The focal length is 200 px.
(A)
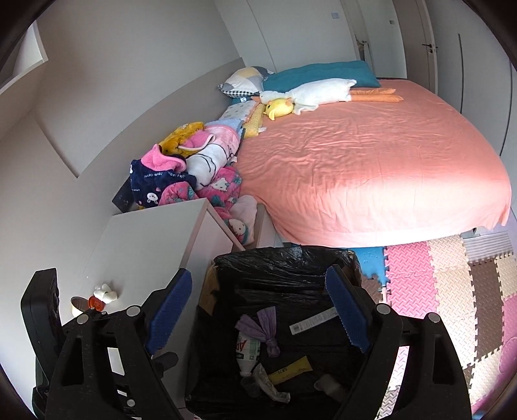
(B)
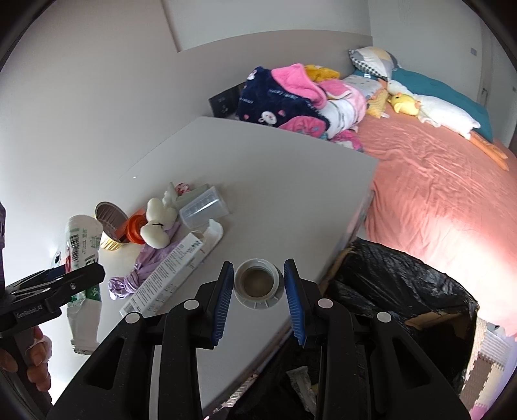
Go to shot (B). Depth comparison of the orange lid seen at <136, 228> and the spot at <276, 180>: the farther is the spot at <276, 180>.
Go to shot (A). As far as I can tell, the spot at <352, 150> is 82 centimetres from the camera.
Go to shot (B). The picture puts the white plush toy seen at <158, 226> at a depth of 24 centimetres.
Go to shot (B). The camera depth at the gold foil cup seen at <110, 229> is 25 centimetres.
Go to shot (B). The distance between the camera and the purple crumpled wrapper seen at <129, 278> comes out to 20 centimetres.
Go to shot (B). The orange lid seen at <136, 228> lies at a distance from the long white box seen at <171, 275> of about 10 centimetres.
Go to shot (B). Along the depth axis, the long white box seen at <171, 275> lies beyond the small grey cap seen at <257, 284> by 8 centimetres.
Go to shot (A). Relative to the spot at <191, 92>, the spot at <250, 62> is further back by 96 centimetres.
